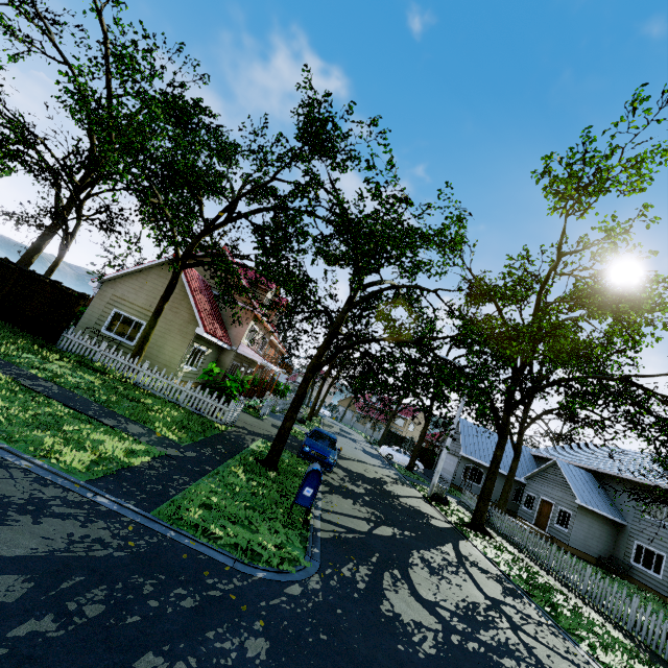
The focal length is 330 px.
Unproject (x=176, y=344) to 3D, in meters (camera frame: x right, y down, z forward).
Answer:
(-8.47, 0.59, 18.00)

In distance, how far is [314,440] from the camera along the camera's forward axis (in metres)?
15.4

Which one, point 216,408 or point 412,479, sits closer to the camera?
point 216,408

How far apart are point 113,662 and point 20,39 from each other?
35246 millimetres

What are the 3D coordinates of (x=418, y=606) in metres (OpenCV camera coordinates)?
(1.63, 5.29, 6.47)

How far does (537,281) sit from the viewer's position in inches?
758

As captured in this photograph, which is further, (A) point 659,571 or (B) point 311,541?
(A) point 659,571

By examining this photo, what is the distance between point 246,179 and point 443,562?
18.0 meters

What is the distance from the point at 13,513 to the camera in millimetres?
4223

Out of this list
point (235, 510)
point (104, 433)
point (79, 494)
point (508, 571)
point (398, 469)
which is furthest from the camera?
point (398, 469)

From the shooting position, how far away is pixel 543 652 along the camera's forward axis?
6.91 metres

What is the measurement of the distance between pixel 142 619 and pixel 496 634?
22.9ft

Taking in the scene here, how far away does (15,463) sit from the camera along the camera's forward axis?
5.29 metres

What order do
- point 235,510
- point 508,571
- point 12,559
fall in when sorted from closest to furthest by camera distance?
point 12,559 < point 235,510 < point 508,571

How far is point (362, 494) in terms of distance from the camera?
13836mm

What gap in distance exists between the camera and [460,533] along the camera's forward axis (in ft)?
48.6

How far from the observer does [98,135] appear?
23812mm

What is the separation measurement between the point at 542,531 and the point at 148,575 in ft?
96.2

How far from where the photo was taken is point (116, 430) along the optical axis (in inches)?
317

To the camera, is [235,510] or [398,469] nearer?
[235,510]

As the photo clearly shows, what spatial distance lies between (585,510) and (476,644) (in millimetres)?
23373

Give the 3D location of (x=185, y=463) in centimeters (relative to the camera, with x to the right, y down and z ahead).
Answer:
(-369, 322, 829)

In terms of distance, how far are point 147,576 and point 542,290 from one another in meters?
17.5
